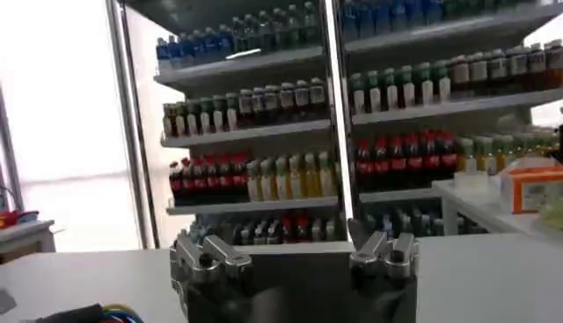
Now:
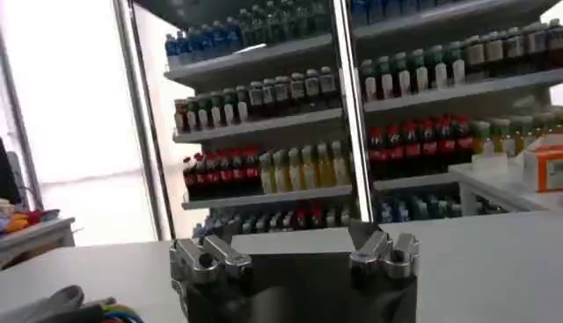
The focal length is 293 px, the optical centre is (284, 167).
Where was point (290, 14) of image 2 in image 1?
[283, 25]
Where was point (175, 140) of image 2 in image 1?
[163, 145]
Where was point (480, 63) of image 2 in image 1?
[465, 82]
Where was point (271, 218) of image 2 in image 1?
[256, 226]
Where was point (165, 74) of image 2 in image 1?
[155, 77]
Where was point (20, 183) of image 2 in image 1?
[1, 182]
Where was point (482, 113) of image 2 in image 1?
[466, 130]
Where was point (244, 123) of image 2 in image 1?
[233, 130]
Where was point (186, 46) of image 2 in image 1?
[178, 50]
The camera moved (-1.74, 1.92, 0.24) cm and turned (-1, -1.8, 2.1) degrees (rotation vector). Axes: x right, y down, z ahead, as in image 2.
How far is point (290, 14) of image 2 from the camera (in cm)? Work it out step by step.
In image 1: (283, 25)
Lens distortion: small
With the camera's turn undone = (283, 25) rotated by (1, 1.8, -2.1) degrees = (287, 19)
Parallax in y = 19 - 14 = 5 px, too small to triangulate
Estimated depth: about 139.4 cm
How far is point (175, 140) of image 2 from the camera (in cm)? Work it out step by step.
In image 1: (163, 145)
Lens distortion: small
With the camera's turn undone = (163, 145) rotated by (1, 1.8, -2.1) degrees = (173, 144)
Parallax in y = 144 - 140 = 4 px, too small to triangulate
Estimated depth: about 157.1 cm
